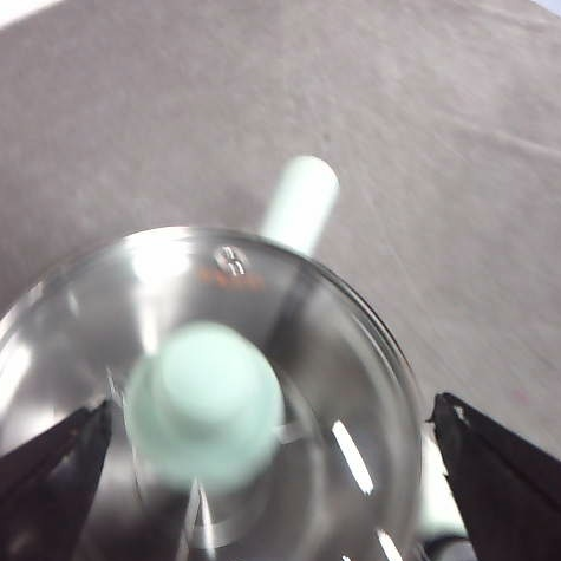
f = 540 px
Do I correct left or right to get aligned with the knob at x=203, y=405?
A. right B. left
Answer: B
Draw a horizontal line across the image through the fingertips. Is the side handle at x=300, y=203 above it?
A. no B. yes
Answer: B
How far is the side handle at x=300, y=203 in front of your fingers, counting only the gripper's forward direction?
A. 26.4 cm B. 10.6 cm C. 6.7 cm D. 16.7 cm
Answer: D
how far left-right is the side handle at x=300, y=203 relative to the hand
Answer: Right by 1.3 cm.
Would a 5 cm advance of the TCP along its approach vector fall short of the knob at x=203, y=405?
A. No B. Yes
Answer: A
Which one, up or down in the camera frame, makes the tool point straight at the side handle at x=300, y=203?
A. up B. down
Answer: A
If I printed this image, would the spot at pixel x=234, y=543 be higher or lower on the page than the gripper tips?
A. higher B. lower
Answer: B
